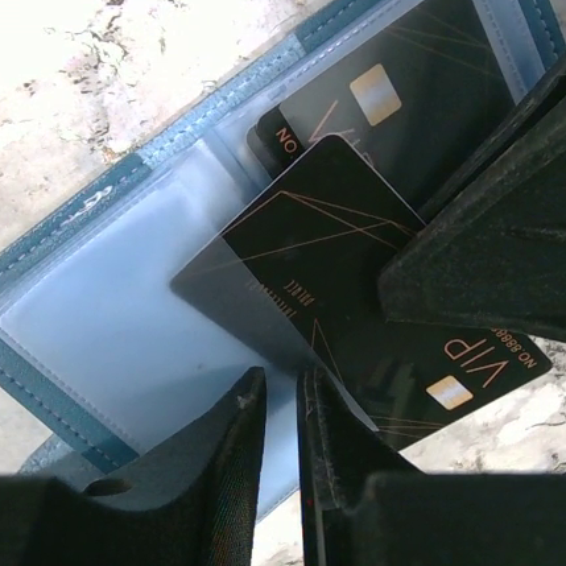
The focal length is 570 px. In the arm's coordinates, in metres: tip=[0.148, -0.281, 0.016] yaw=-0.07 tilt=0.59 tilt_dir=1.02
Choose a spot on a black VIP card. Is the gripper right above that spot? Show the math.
Black VIP card: at (314, 239)
Going straight down, the gripper lands at: (274, 365)
Gap right in the picture ≈ 0.006 m
Gap up in the picture ≈ 0.038 m
Picture right, in the arm's axes = (cos(yaw), sin(yaw)) = (cos(-0.07), sin(-0.07)) = (0.998, -0.070)
Picture up, in the arm's axes = (-sin(yaw), cos(yaw)) = (0.070, 0.998)
Move = gap right · picture right + gap up · picture up = 0.006 · (0.998, -0.070) + 0.038 · (0.070, 0.998) = (0.009, 0.038) m
New position = tip + move = (0.148, -0.281) + (0.009, 0.038) = (0.157, -0.243) m
Distance to move = √(0.009² + 0.038²) = 0.039 m
Lined up (within 0.02 m)? 0.039 ≥ 0.02, so no
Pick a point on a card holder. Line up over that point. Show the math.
Card holder: at (65, 318)
Going straight down, the gripper lands at: (274, 365)
Gap right in the picture ≈ -0.050 m
Gap up in the picture ≈ 0.020 m
Picture right, in the arm's axes = (cos(yaw), sin(yaw)) = (cos(-0.07), sin(-0.07)) = (0.998, -0.070)
Picture up, in the arm's axes = (-sin(yaw), cos(yaw)) = (0.070, 0.998)
Move = gap right · picture right + gap up · picture up = -0.050 · (0.998, -0.070) + 0.020 · (0.070, 0.998) = (-0.049, 0.023) m
New position = tip + move = (0.148, -0.281) + (-0.049, 0.023) = (0.099, -0.258) m
Distance to move = √((-0.049)² + 0.023²) = 0.054 m
Lined up before moving (within 0.02 m)? 0.054 ≥ 0.02, so no
